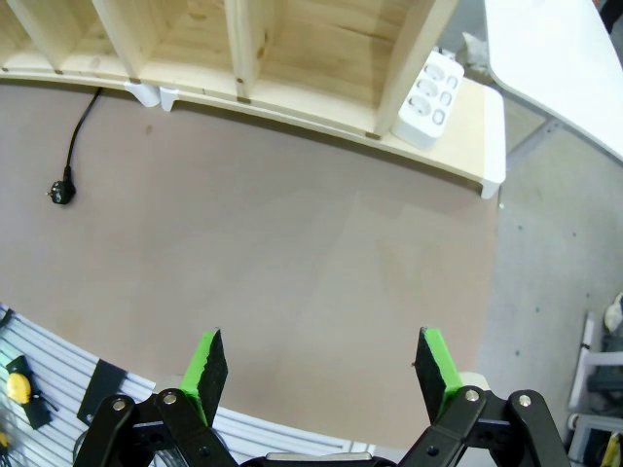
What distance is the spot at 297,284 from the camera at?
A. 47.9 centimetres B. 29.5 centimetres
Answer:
A
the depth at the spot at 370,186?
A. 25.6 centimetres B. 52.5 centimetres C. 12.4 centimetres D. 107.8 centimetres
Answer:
B
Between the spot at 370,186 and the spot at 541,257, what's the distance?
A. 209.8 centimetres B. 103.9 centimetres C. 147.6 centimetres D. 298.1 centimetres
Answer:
C
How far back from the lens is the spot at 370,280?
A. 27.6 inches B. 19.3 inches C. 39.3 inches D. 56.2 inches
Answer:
B
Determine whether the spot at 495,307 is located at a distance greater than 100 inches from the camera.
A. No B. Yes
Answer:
A
